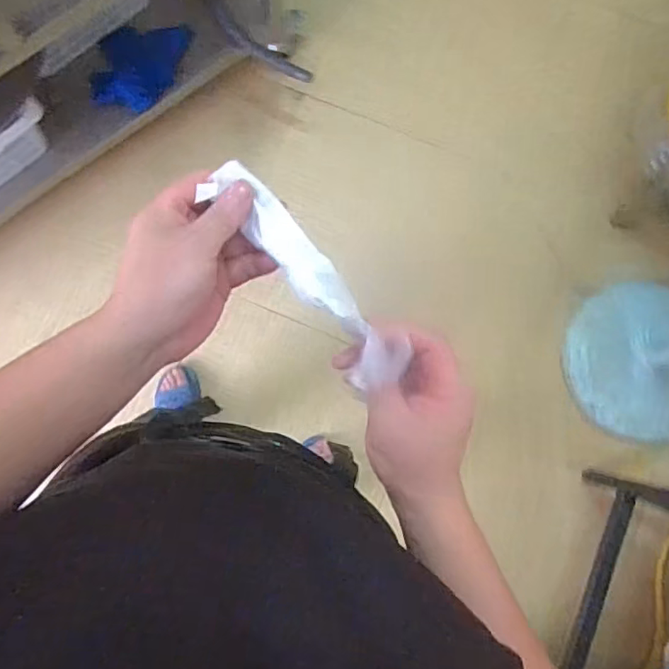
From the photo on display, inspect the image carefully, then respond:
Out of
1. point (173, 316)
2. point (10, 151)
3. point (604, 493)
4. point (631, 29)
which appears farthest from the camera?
point (631, 29)

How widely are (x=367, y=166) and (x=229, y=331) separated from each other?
56.2 cm

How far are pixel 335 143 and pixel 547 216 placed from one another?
1.884 ft

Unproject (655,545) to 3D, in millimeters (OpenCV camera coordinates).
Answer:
(694, 454, 1291)

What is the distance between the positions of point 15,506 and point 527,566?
4.063ft

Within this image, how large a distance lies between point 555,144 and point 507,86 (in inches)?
11.67

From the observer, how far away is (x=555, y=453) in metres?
1.36

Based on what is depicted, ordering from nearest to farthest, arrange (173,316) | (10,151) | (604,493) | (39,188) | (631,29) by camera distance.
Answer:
1. (173,316)
2. (10,151)
3. (39,188)
4. (604,493)
5. (631,29)

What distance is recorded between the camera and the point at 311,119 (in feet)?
4.53

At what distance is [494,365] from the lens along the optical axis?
1.43m

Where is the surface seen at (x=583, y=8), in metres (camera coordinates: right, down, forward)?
(0.694, -0.912, 1.549)

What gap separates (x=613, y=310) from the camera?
134.7 centimetres

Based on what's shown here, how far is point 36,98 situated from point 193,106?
35.5cm

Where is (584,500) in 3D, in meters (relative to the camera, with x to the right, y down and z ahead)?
(0.559, 0.369, 1.322)

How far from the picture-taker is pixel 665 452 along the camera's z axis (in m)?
1.35

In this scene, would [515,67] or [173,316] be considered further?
[515,67]

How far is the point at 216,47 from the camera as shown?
3.982ft

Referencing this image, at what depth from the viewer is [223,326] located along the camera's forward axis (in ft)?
4.35

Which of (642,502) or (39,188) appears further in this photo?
(642,502)

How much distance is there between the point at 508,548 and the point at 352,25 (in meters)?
1.45

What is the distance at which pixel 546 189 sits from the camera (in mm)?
1453

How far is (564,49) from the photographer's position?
1.56m

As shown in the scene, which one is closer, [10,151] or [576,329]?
[10,151]
